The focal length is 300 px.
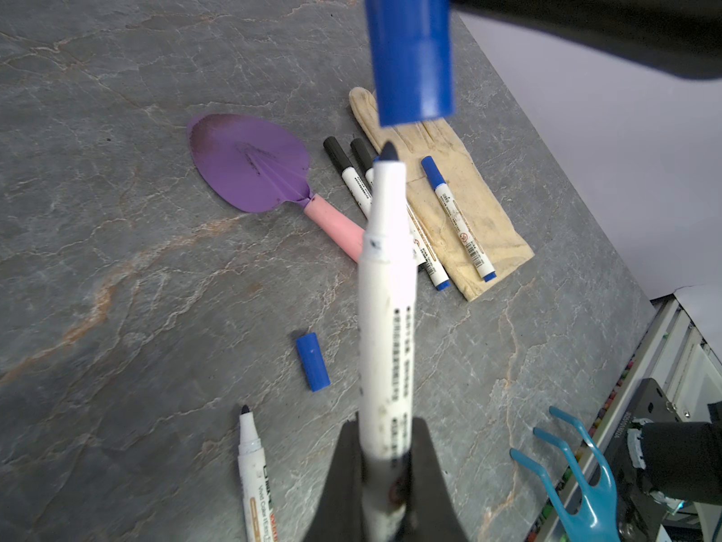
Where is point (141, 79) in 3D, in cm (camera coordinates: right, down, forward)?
(-16.8, -13.8, 24.3)

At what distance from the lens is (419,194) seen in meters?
0.303

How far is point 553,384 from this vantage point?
0.970 feet

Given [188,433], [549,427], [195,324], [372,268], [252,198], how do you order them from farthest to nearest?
1. [549,427]
2. [252,198]
3. [195,324]
4. [188,433]
5. [372,268]

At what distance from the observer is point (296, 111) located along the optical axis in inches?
11.56

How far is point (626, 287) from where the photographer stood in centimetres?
42.7

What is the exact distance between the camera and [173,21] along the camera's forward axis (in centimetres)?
27.5

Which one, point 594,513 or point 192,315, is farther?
point 594,513

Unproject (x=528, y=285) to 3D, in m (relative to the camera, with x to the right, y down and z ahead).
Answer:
(0.191, 0.015, 0.337)

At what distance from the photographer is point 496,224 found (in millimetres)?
345

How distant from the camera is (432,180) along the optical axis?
312 millimetres

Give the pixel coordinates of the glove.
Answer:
(478, 225)

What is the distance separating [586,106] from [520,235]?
0.948ft

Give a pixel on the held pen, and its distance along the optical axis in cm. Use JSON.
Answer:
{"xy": [386, 305], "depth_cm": 6.5}

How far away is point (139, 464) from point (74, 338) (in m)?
0.071

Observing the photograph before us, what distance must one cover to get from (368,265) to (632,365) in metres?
0.465

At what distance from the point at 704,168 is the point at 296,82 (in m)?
0.559

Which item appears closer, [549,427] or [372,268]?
[372,268]

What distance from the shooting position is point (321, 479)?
0.623 ft
